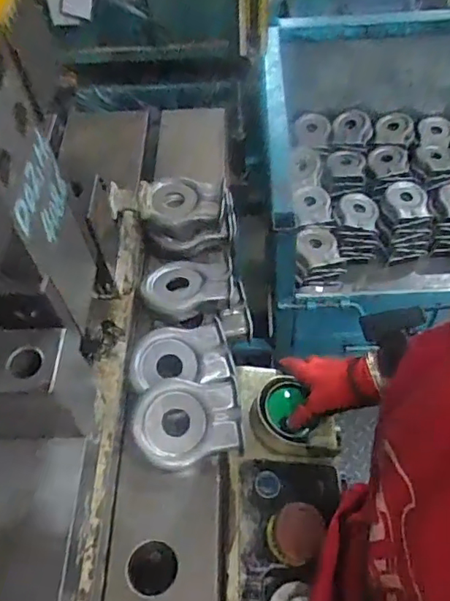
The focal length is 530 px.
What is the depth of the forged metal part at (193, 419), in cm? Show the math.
Edges: (130, 426), (241, 426)
Actual span ≈ 12.7 cm
Apparent span = 241 − 130 = 111 px
Distance = focal length × actual span ÷ apparent span = 530 × 12.7 ÷ 111 = 60.6 cm
